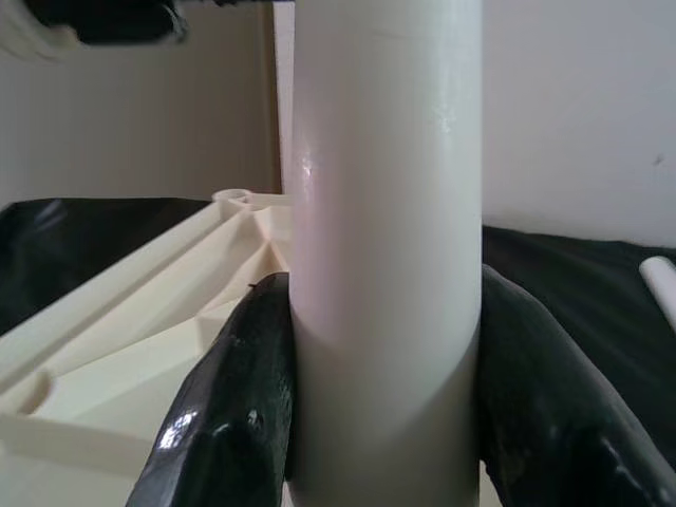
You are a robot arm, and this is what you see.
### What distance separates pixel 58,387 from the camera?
About 0.289 meters.

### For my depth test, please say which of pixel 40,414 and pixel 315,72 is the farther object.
Pixel 40,414 lies farther out.

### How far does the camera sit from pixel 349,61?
Roughly 0.064 meters.

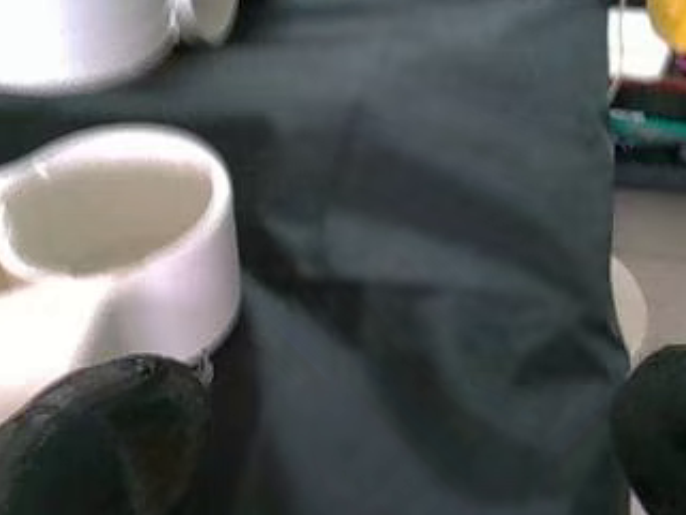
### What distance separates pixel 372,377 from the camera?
About 0.231 meters.

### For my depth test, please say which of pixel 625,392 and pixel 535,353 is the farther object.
Pixel 535,353 lies farther out.

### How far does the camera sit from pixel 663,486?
Roughly 0.091 meters.

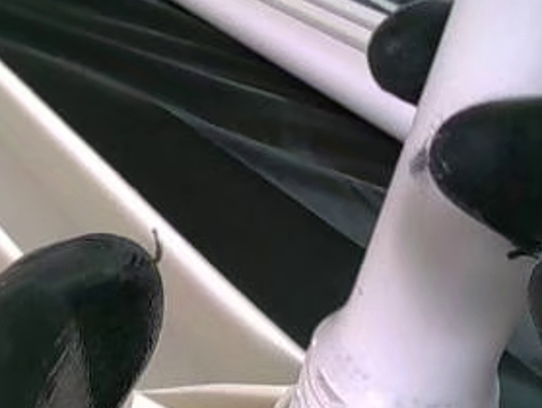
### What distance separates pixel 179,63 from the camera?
About 0.520 meters.

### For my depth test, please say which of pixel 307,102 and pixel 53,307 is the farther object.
Pixel 307,102 lies farther out.

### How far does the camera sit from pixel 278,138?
Roughly 0.460 meters.

